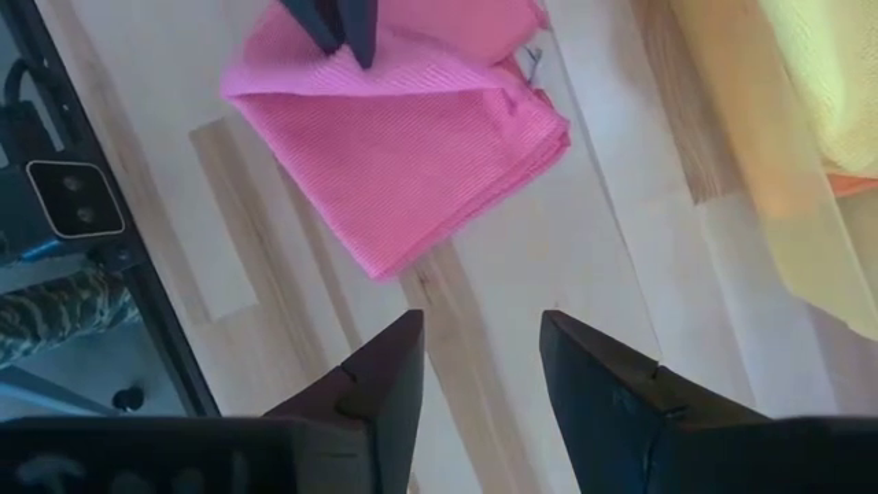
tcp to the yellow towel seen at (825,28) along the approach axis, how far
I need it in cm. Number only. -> 9.1
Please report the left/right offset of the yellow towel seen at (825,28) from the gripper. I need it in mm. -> right 135
